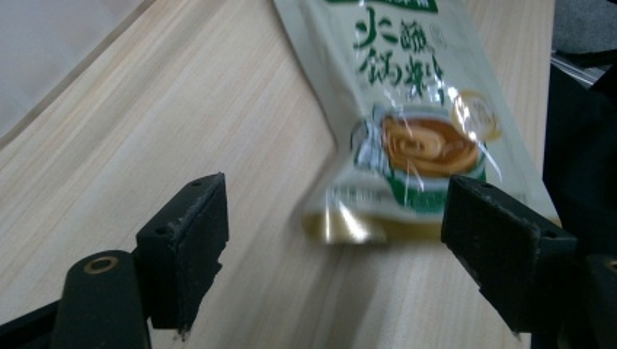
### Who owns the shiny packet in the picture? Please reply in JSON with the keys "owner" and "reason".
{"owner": null, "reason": "The photo can't show who owns the packet."}

### Depth estimate for the pouch located at column 408, row 122, please.
It's about 14.9 cm away.

### Please report the distance between the lens and the spot at column 86, row 176.
Roughly 12.8 cm.

### The spot at column 592, row 32 further away than the spot at column 323, row 34? Reply YES or NO.
YES

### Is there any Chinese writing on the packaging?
Yes, there are Chinese characters printed on it.

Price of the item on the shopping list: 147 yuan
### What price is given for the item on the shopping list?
147 yuan

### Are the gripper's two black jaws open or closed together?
They are open, with a wide gap between them.

